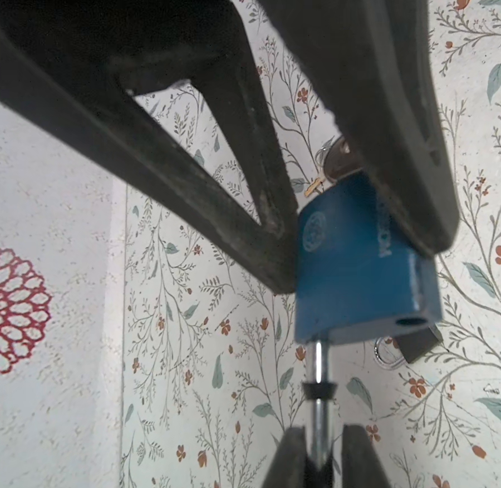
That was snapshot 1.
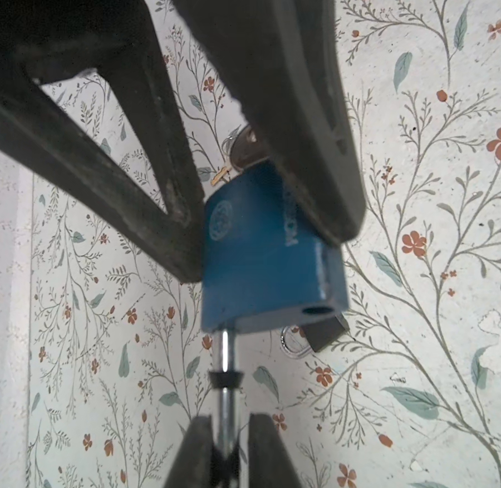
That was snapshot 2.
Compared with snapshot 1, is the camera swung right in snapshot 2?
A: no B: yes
B: yes
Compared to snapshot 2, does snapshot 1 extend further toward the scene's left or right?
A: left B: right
A: left
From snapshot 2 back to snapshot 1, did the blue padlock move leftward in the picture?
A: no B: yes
A: no
